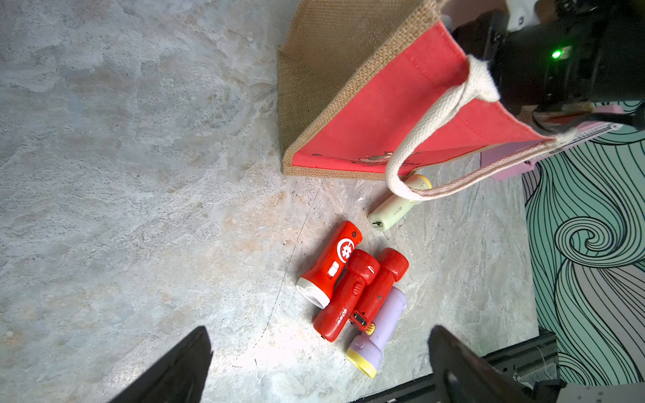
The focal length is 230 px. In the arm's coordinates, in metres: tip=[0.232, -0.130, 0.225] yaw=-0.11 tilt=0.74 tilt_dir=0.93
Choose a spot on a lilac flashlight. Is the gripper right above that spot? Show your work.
Lilac flashlight: pixel (368, 345)
Where the gripper would land: (246, 273)
Gap right in the image ≈ 0.161 m
Gap up in the image ≈ -0.096 m
Image right, in the arm's axes = (cos(yaw), sin(yaw)) = (cos(-0.11), sin(-0.11)) = (0.994, -0.110)
Image up, in the arm's axes = (-sin(yaw), cos(yaw)) = (0.110, 0.994)
Move = gap right * image right + gap up * image up = 0.161 * (0.994, -0.110) + (-0.096) * (0.110, 0.994) = (0.149, -0.113) m
Target = tip + move = (0.232, -0.130) + (0.149, -0.113) = (0.381, -0.243) m
Distance to move = sqrt(0.149^2 + (-0.113)^2) = 0.187 m
Lined up (within 0.02 m)? 0.187 >= 0.02, so no
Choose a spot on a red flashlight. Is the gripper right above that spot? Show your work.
Red flashlight: pixel (330, 321)
Where the gripper would land: (246, 273)
Gap right in the image ≈ 0.104 m
Gap up in the image ≈ -0.060 m
Image right, in the arm's axes = (cos(yaw), sin(yaw)) = (cos(-0.11), sin(-0.11)) = (0.994, -0.110)
Image up, in the arm's axes = (-sin(yaw), cos(yaw)) = (0.110, 0.994)
Move = gap right * image right + gap up * image up = 0.104 * (0.994, -0.110) + (-0.060) * (0.110, 0.994) = (0.097, -0.071) m
Target = tip + move = (0.232, -0.130) + (0.097, -0.071) = (0.329, -0.201) m
Distance to move = sqrt(0.097^2 + (-0.071)^2) = 0.120 m
Lined up (within 0.02 m)? 0.120 >= 0.02, so no
